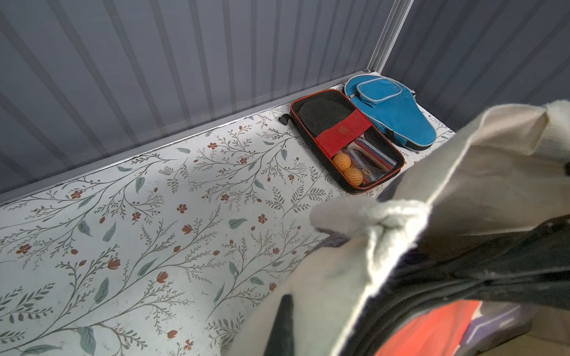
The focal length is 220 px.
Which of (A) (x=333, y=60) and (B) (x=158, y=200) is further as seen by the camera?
(A) (x=333, y=60)

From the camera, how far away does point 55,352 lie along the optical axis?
27.2 cm

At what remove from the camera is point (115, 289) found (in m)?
0.315

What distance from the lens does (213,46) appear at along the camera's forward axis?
418 millimetres

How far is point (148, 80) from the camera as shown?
398mm

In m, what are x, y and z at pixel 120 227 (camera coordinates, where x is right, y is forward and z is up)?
(-0.266, 0.362, -0.076)

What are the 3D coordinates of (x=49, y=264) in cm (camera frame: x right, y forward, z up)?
(-33.8, 32.2, -11.6)

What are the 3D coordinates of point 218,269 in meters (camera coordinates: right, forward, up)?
(-0.103, 0.342, -0.135)

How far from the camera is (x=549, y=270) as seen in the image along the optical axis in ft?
0.328

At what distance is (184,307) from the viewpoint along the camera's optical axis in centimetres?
31.1

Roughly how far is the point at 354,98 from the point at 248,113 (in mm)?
283

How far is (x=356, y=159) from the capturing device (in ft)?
1.493

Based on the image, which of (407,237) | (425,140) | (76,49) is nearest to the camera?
(407,237)

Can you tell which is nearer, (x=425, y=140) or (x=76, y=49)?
(x=76, y=49)

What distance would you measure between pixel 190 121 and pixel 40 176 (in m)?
0.271

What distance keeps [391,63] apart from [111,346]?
93.5 cm

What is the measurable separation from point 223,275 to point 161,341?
4.06 inches

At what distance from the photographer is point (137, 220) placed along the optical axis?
37.0 cm

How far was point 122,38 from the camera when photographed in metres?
0.340

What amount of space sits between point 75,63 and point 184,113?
174mm

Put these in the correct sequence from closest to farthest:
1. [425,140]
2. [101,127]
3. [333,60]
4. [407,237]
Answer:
[407,237] < [101,127] < [425,140] < [333,60]

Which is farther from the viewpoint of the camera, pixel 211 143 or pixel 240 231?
pixel 211 143

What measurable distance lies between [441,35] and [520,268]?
2.323 feet
